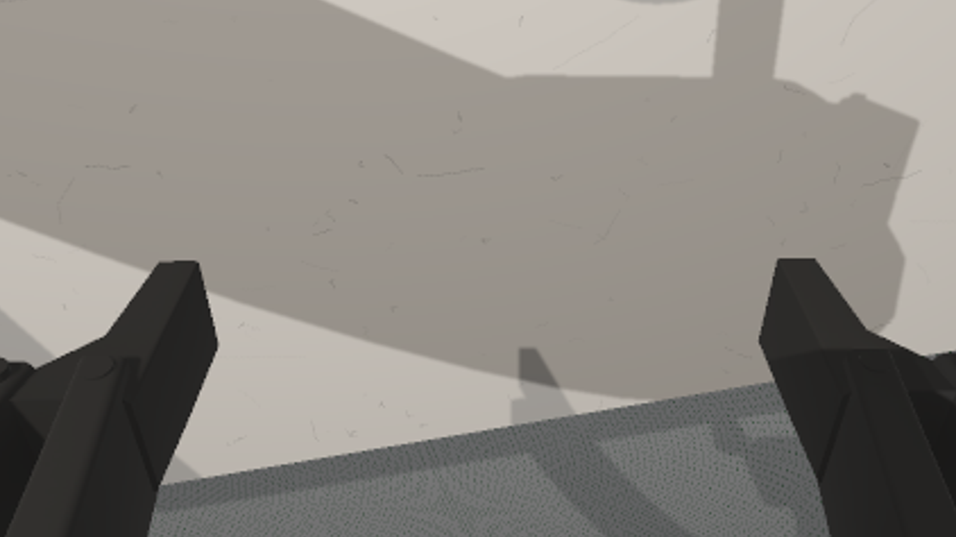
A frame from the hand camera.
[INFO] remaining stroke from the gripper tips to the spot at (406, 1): 137 millimetres
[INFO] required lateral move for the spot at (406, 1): Left
